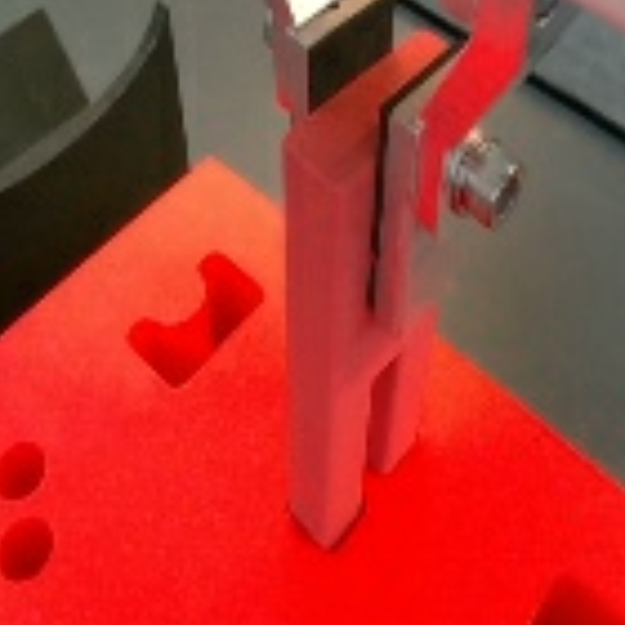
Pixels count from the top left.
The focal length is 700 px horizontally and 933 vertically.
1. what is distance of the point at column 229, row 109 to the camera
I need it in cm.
Approximately 37.2 centimetres.
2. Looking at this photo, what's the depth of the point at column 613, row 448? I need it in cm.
Approximately 26.3 centimetres.
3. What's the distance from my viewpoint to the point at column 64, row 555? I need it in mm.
Approximately 186 millimetres.
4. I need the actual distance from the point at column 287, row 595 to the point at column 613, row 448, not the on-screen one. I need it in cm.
Approximately 14.9 centimetres.
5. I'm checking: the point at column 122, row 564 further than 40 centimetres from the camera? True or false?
False.
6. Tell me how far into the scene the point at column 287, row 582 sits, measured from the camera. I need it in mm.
Approximately 182 millimetres.
